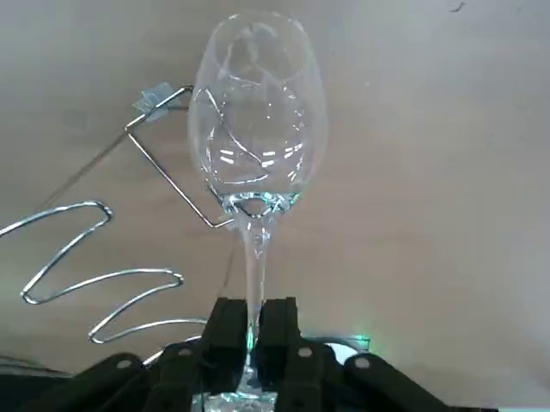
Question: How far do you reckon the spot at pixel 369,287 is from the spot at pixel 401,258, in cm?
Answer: 8.6 cm.

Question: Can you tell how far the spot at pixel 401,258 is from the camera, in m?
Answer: 0.548 m.

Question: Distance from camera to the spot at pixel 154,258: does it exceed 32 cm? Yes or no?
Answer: Yes.

